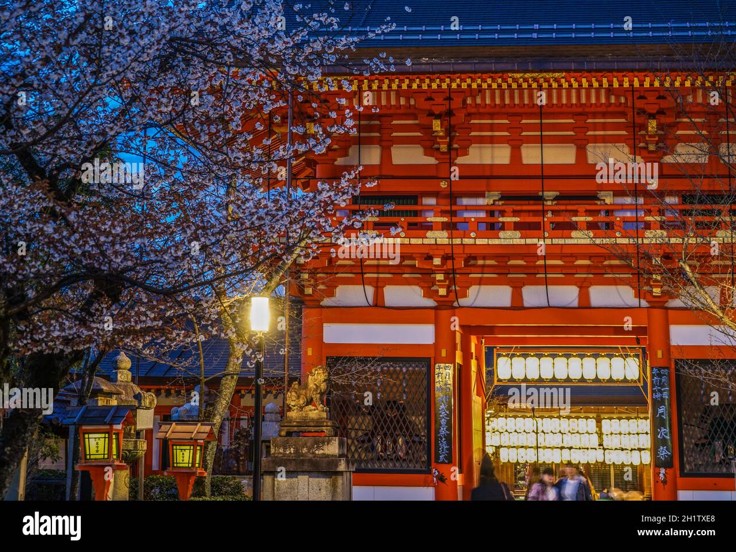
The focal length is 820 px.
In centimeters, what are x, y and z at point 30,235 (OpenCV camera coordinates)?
(-404, -48, 986)

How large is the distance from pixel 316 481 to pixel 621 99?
965cm

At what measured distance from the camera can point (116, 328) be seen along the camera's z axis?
9.46 m

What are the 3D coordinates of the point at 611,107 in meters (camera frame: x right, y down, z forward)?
(4.90, -3.41, 16.62)

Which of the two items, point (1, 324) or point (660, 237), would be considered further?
point (660, 237)

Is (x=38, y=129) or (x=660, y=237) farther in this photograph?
(x=660, y=237)

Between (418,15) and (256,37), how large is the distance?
8.24m

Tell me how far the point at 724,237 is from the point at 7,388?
12.6 meters

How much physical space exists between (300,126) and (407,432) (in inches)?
253

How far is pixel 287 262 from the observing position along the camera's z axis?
46.0 feet

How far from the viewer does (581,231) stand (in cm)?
1604

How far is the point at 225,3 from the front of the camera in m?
11.2

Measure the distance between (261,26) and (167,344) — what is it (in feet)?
16.8

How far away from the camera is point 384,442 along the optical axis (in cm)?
1664

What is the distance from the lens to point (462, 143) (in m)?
17.3

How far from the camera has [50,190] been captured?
30.9 feet

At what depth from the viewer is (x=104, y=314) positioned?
970cm

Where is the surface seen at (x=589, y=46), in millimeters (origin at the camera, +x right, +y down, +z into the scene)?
(4365, -4530, 16261)

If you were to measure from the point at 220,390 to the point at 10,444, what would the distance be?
7245 millimetres

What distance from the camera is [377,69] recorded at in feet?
52.0
